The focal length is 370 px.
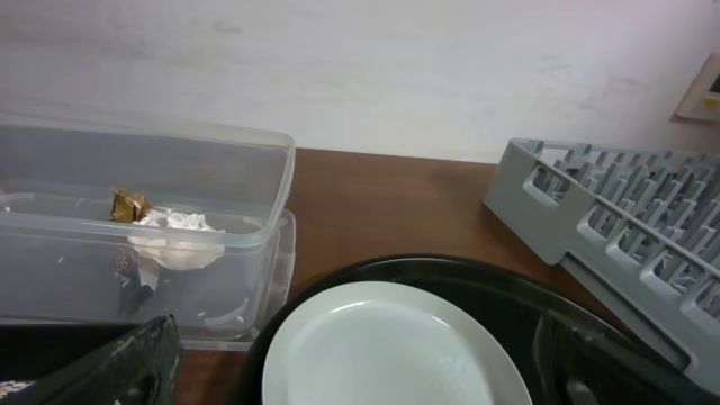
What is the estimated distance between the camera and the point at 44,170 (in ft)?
1.248

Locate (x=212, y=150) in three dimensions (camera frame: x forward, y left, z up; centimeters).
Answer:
(37.9, 15.5, 5.5)

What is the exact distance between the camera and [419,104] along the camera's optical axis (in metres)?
0.625

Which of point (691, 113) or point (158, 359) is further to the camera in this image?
point (691, 113)

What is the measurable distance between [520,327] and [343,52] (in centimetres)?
44.6

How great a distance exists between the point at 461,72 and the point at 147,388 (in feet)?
2.068

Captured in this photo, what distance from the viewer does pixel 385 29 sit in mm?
554

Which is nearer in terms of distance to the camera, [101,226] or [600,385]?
[600,385]

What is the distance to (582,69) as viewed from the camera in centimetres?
65.3

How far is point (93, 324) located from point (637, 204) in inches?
24.93

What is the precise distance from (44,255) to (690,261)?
1.588 ft

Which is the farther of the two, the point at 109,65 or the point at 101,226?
the point at 109,65

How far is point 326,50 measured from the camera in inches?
21.69

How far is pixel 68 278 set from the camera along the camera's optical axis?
0.751 ft

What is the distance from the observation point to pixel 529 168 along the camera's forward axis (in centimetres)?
48.0

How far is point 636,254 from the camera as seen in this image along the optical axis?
1.204 ft

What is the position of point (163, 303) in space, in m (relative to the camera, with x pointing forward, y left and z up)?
(0.243, 0.132, -0.067)

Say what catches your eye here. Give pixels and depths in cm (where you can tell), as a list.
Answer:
- plate [393, 349]: 29.3 cm
- tub [147, 214]
